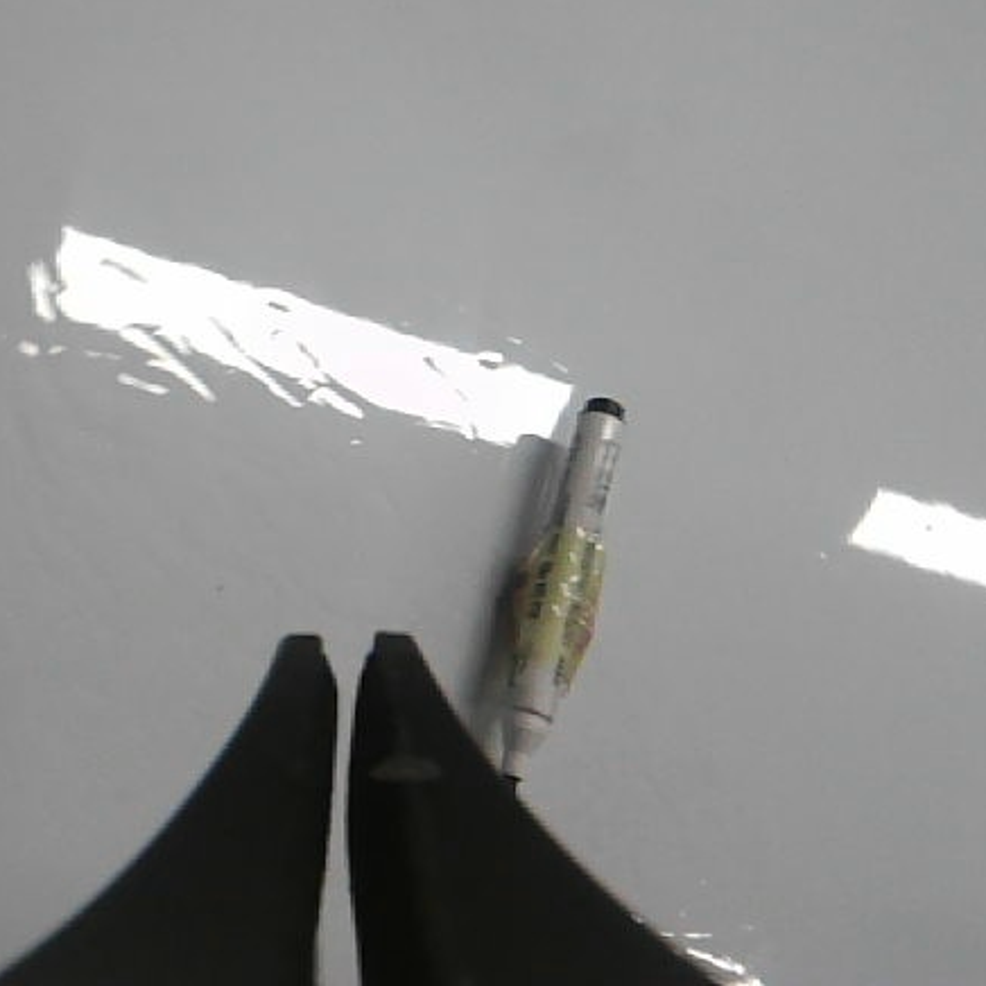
What distance is the marker @ (564, 591) from the camera at?
=> 333 mm
how far ahead along the gripper direction is the board @ (80, 125)
=> 250 mm
To line the tool tip up with the board @ (80, 125), do you move up or down in the image?
=> Up
Left or right: which way must the jaws travel to line up with the marker @ (564, 591)?
=> Right
Tell me whether the board @ (80, 125) sits left of the fingers.
=> Yep
